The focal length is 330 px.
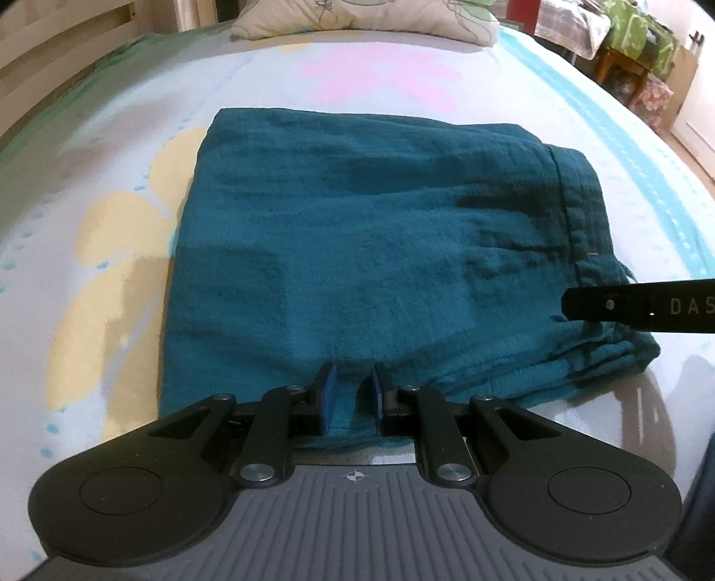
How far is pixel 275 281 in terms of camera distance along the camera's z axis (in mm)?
145

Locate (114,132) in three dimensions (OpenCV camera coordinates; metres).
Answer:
(-0.305, -0.214, 0.308)

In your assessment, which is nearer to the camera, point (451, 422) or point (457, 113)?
point (451, 422)

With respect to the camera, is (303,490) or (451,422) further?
(451,422)

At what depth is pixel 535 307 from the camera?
0.487 ft

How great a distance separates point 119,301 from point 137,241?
5.2cm

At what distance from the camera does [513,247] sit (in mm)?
161

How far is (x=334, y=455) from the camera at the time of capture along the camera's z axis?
0.127 metres

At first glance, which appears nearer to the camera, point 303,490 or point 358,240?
point 303,490

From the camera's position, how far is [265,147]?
0.177 metres

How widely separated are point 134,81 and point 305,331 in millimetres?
661

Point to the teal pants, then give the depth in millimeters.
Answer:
[357, 250], 154 millimeters

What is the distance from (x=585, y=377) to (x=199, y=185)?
237mm

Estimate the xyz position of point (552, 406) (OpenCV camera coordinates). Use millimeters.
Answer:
(99, 54, 137)

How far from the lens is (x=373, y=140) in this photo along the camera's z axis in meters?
0.181

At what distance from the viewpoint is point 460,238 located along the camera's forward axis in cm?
15.9

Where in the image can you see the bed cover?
[558,103]

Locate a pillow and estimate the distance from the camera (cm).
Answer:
[357, 17], 47.5 cm

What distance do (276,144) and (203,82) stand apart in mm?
334

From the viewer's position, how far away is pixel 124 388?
0.144 metres
